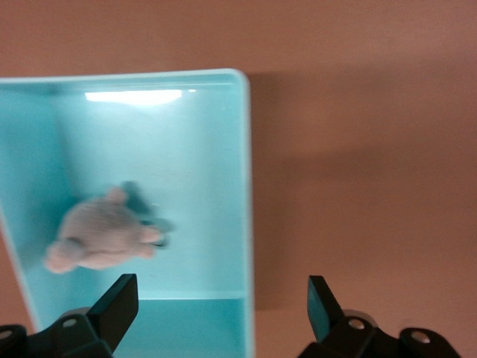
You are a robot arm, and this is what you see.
Getting the fingertips onto the blue container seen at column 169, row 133 requires moving 7.5 centimeters to the left, 10.4 centimeters up and 19.1 centimeters forward.
The straight-line distance between the gripper tips and the plush toy is 21.2 centimeters.
